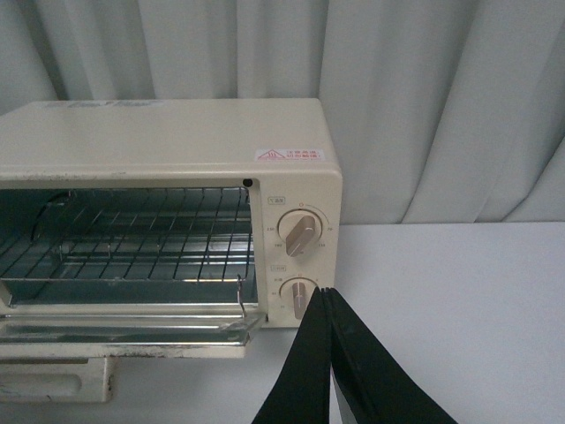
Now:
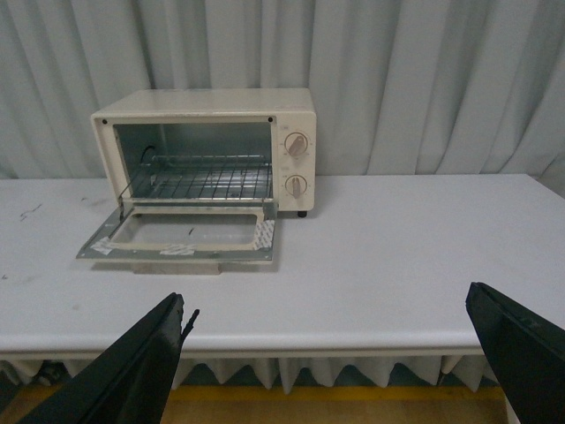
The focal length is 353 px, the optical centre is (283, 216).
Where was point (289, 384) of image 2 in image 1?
hidden
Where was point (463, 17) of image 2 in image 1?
out of view
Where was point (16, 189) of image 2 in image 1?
out of view
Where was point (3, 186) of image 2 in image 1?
out of view
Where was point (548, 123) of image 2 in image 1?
out of view
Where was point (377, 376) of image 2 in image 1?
hidden
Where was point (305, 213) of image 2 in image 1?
hidden
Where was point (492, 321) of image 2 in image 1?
on the gripper
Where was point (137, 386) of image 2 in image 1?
on the gripper
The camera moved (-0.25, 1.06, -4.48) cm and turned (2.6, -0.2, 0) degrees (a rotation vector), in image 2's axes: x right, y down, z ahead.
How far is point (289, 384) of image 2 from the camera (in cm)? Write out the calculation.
Same point in image 1: hidden, so can't triangulate
Depth: about 91.8 cm
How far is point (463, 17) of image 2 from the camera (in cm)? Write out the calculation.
Same point in image 1: out of view, so can't triangulate
Depth: about 65.5 cm
